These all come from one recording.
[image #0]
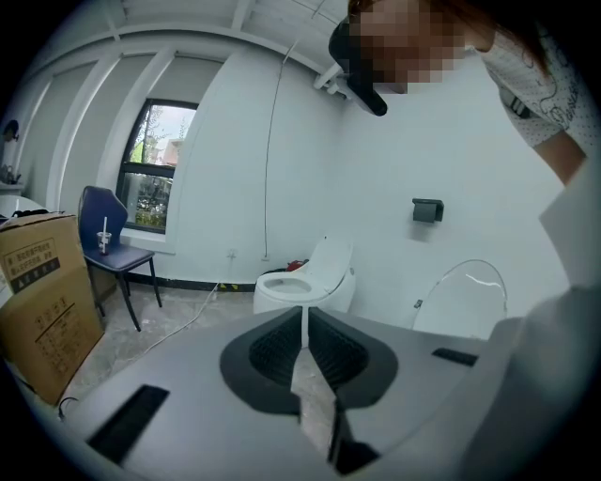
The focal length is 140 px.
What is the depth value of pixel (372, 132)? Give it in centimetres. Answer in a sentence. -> Pixel (372, 132) lies at roughly 109.7 centimeters from the camera.
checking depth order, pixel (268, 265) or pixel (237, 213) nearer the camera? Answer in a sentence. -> From the camera's viewpoint, the closer of pixel (268, 265) and pixel (237, 213) is pixel (237, 213).
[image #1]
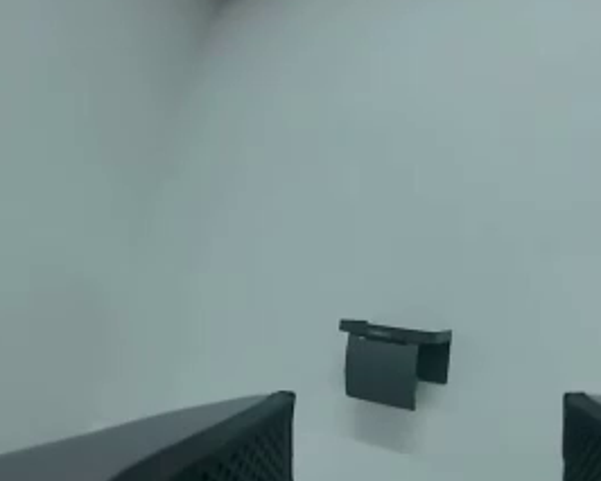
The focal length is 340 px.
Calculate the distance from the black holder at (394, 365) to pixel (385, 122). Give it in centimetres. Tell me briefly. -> Straight-line distance, the black holder at (394, 365) to pixel (385, 122): 53.5 centimeters.
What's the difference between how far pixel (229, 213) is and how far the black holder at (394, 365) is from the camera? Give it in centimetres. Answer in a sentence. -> The distance from the camera to pixel (229, 213) exceeds that to the black holder at (394, 365) by 49.8 centimeters.
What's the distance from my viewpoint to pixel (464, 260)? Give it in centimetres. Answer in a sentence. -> From the lens, pixel (464, 260) is about 56.2 centimeters away.
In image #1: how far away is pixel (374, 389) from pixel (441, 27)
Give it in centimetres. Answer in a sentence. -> A string stretched from pixel (441, 27) to pixel (374, 389) would measure 84.8 centimeters.
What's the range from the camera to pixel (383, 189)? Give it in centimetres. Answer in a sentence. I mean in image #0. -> From the lens, pixel (383, 189) is about 100.1 centimeters away.
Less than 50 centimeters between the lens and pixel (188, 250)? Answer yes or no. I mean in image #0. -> no
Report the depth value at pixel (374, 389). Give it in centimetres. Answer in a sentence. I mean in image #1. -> Along the camera's viewing axis, pixel (374, 389) is 52.4 centimeters out.
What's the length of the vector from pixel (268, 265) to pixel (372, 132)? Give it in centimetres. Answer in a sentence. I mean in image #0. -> The real-world distance between pixel (268, 265) and pixel (372, 132) is approximately 169.4 centimeters.
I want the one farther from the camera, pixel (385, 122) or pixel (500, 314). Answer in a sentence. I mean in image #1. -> Depth comparison of pixel (385, 122) and pixel (500, 314): the farther is pixel (385, 122).
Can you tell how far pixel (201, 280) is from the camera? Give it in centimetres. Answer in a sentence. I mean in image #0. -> The z-distance from the camera to pixel (201, 280) is 114.5 centimeters.
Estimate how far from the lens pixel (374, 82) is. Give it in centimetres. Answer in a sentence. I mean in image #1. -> From the lens, pixel (374, 82) is about 80.7 centimeters away.
